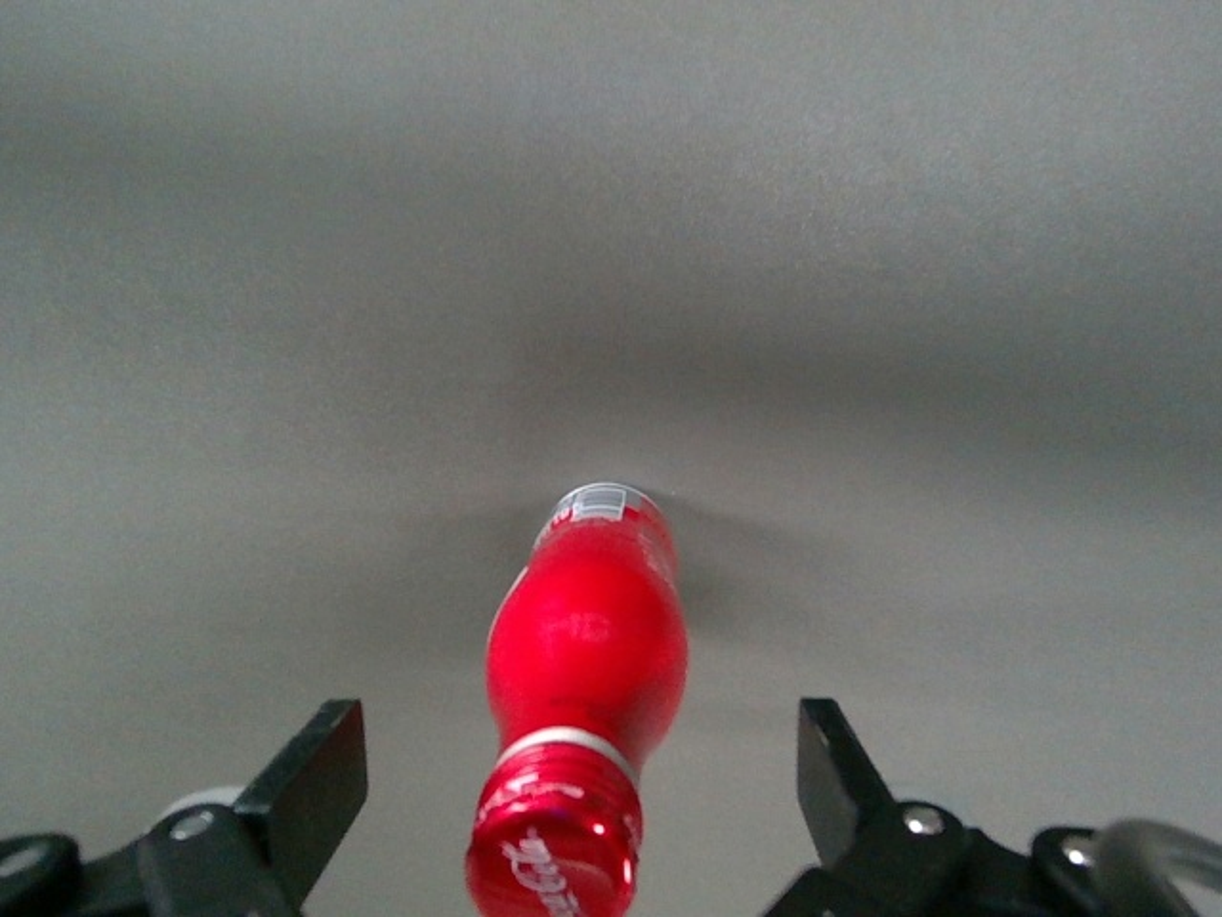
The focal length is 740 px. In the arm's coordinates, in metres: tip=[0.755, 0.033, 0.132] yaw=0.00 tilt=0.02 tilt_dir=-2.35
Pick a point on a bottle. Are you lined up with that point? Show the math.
Bottle: at (583, 660)
Spot straight below the gripper: (573, 712)
Error right in the image ~ 0.002 m
Error up in the image ~ 0.014 m
Image right, in the arm's axes = (cos(yaw), sin(yaw)) = (cos(0.00), sin(0.00)) = (1.000, 0.000)
Image up, in the arm's axes = (-sin(yaw), cos(yaw)) = (0.000, 1.000)
Move = error right * image right + error up * image up = 0.002 * (1.000, 0.000) + 0.014 * (0.000, 1.000) = (0.002, 0.014) m
New position = tip + move = (0.755, 0.033) + (0.002, 0.014) = (0.757, 0.047) m
Length of the move = sqrt(0.002**2 + 0.014**2) = 0.014 m
Lined up (within 0.02 m)? 0.014 < 0.02, so yes
